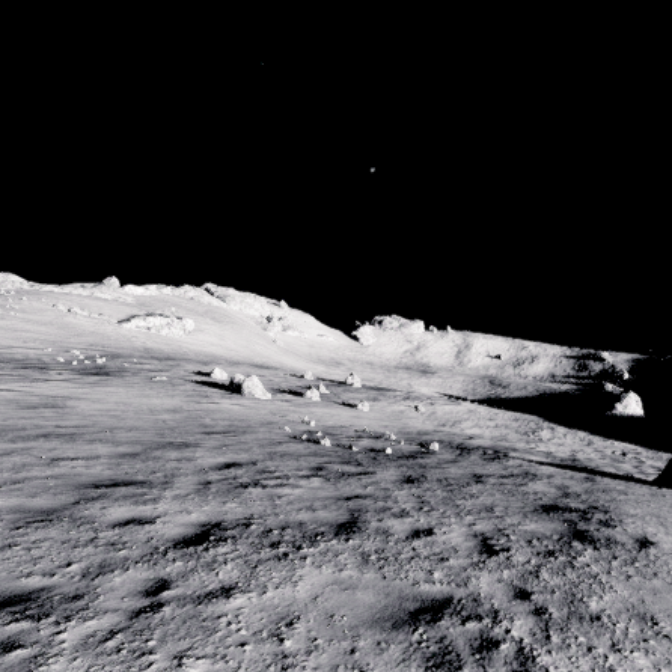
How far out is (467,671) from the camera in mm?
3775

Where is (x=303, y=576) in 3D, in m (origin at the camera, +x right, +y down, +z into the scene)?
(-0.37, 2.80, 5.32)

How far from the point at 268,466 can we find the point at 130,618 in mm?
6665

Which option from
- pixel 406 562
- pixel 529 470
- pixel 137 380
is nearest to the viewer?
pixel 406 562

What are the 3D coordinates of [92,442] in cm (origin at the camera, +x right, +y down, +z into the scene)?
(-567, 260, 1161)

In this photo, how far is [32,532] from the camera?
5930 mm

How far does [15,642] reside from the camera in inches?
149

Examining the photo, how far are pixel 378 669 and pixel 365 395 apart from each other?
34862 mm

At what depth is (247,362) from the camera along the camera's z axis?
202 feet

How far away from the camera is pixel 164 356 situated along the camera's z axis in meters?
46.5

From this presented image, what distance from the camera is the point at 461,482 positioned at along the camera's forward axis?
36.6ft

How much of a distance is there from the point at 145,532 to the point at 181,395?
18.8 meters

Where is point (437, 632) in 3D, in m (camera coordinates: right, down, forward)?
(1.00, 2.93, 4.35)

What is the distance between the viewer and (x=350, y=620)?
4456 mm

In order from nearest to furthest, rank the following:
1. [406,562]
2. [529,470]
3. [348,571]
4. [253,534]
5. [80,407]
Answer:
[348,571], [406,562], [253,534], [529,470], [80,407]

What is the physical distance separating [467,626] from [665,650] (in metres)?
2.04

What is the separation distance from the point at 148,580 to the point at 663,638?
5.51 metres

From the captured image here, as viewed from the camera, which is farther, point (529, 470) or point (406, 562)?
point (529, 470)

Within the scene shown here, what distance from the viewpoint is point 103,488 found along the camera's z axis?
26.1ft

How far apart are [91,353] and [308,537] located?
36.6m

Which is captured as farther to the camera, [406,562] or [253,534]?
[253,534]

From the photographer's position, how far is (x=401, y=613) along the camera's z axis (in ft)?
15.2

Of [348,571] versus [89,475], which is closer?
[348,571]
